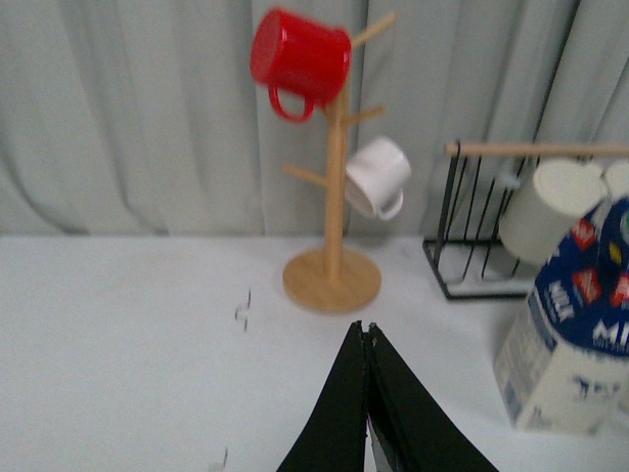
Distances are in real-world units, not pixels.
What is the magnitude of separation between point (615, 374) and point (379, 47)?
1.219ft

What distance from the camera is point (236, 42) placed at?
1.479 feet

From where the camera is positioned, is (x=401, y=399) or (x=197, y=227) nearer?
(x=401, y=399)

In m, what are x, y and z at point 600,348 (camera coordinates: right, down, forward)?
(0.194, 0.076, 0.272)

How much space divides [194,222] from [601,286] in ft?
1.624

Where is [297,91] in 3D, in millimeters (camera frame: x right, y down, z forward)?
(-15, -128, 365)

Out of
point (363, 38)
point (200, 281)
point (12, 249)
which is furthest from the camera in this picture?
point (12, 249)

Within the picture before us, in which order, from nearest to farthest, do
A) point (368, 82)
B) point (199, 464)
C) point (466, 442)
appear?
point (466, 442)
point (199, 464)
point (368, 82)

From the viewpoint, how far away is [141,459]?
0.331 meters

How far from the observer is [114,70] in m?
0.467

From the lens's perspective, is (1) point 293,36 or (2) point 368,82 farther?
(2) point 368,82

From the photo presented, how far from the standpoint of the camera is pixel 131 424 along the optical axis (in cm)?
35.7

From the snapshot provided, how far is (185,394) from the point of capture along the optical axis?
38.4 centimetres

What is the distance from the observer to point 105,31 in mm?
443

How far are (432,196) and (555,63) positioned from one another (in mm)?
217

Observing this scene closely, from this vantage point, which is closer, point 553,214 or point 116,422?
point 116,422

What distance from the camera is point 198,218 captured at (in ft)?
1.946

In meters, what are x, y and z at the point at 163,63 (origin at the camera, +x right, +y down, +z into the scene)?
(-0.167, -0.189, 0.451)

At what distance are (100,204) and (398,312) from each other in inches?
16.87

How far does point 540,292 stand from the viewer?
1.098ft

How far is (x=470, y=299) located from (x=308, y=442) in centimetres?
48.3

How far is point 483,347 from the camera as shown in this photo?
438 millimetres

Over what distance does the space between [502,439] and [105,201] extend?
21.68 inches
